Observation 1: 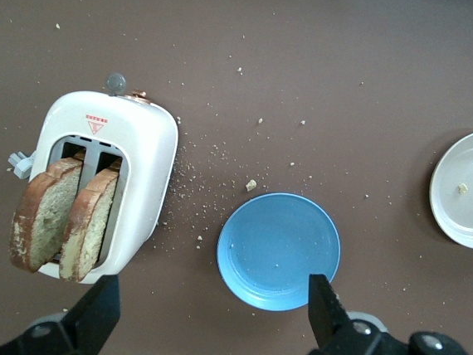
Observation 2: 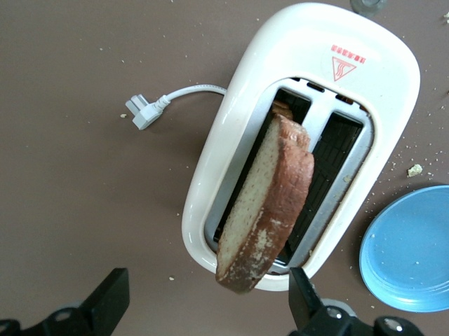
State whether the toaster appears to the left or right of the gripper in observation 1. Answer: left
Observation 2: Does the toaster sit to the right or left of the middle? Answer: right
